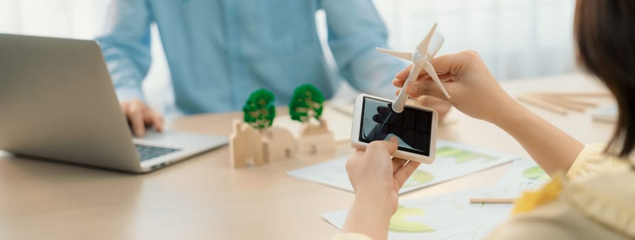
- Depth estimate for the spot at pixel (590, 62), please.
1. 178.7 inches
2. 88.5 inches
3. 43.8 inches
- 3
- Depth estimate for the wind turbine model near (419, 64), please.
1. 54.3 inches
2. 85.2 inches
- 1
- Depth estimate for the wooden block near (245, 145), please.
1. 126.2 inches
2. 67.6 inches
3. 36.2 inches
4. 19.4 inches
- 2
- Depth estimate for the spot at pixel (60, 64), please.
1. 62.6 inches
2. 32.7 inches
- 1
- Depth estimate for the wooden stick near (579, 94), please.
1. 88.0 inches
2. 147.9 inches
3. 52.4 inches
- 1
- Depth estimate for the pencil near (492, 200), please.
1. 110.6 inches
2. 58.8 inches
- 2
